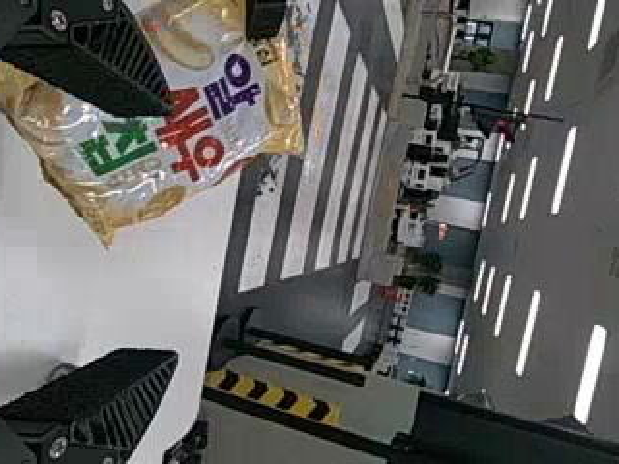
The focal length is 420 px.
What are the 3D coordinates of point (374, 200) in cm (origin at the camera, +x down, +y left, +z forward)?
(-51.6, -105.1, 676.5)

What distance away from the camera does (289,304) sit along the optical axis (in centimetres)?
370.9

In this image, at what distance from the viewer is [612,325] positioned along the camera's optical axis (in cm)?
342.8

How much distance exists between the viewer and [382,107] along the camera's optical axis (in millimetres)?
5909

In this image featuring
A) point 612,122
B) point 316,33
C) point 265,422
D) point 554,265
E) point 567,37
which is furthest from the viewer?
point 567,37

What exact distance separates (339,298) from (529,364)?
8.933ft

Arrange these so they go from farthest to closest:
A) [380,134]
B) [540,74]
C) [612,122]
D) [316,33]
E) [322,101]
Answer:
[540,74]
[380,134]
[612,122]
[322,101]
[316,33]

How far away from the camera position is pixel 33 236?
0.407m

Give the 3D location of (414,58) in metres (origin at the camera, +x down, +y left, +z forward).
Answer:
(-3.129, -1.905, 7.469)

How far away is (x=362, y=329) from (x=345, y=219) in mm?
4595

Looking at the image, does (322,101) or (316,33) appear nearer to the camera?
(316,33)

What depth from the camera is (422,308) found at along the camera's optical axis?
14.296m

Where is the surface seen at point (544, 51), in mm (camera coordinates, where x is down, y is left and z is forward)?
(-4164, -5401, 9324)

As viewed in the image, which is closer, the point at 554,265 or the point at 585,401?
the point at 585,401

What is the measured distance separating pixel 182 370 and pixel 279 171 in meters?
2.271

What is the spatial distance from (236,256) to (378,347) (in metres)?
11.115

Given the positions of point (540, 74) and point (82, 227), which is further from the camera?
point (540, 74)

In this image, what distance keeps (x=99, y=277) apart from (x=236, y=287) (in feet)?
7.185

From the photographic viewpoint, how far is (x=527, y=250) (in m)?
7.138

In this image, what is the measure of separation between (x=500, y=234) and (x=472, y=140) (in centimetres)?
293.4

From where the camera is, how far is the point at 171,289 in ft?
2.078

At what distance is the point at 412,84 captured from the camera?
6.732 meters

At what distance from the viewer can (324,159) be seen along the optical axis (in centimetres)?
379.9
